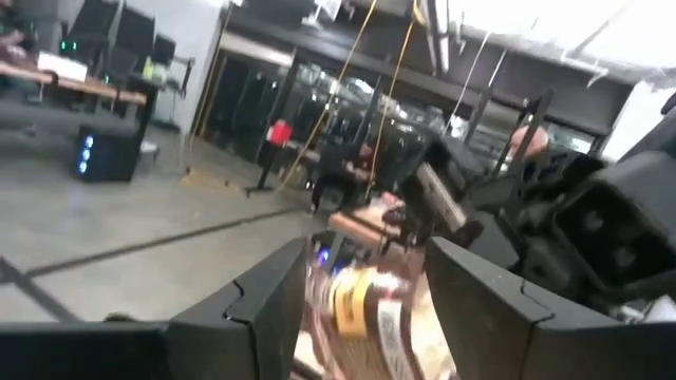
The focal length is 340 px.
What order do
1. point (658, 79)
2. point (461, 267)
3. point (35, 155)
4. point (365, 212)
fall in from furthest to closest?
point (658, 79), point (35, 155), point (365, 212), point (461, 267)

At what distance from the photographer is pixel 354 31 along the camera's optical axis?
5.061m

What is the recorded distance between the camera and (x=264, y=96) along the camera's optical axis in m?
5.535

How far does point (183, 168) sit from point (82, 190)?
1749mm

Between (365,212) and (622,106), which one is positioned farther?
(622,106)

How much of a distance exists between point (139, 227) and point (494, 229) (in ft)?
10.625

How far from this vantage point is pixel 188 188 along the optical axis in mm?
4158

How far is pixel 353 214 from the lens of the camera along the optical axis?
2218mm

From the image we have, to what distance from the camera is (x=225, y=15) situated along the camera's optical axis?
5515 mm

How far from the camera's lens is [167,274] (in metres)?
2.392

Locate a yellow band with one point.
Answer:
(359, 306)

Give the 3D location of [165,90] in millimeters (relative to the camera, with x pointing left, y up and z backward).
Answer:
(2362, 1395, -4585)

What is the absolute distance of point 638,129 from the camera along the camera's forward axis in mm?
3995

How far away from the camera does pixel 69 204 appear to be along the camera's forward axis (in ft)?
9.161

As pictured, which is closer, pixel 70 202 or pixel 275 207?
pixel 70 202

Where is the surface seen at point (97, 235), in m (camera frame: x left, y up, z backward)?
(1.810, -0.317, -2.526)

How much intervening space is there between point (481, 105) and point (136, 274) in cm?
448.5

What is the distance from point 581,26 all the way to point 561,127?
1290 mm
